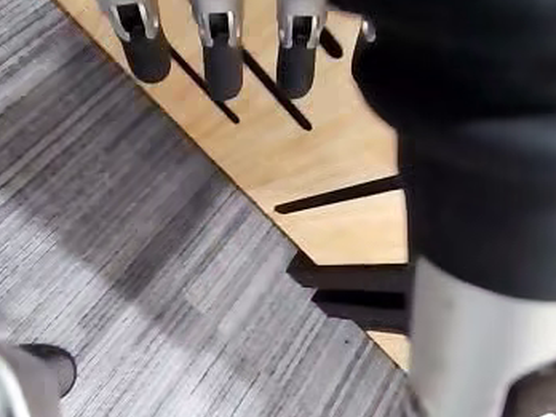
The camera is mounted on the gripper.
> If I'm looking through this camera, how far away is the spot at (309, 360)?
a: 39.7 centimetres b: 70.3 centimetres c: 22.4 centimetres d: 124.6 centimetres
b
> Need to know if the spot at (382, 376) is further from the camera than the spot at (553, 315).
a: Yes b: No
a
> What is the depth value of the spot at (10, 42)?
a: 59.3 centimetres b: 111.8 centimetres
a
> How far away from the viewer does the spot at (32, 246) sit?
a: 26.4 centimetres b: 56.7 centimetres
b
